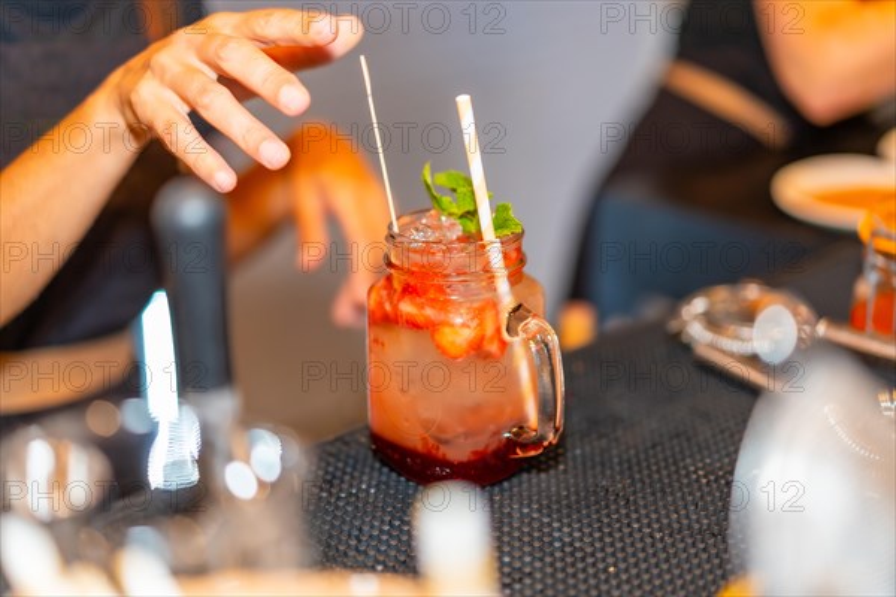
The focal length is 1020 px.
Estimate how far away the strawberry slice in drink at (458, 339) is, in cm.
67.2
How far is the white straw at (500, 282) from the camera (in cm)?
67.3
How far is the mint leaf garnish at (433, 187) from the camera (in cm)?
71.6
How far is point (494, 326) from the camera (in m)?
0.681
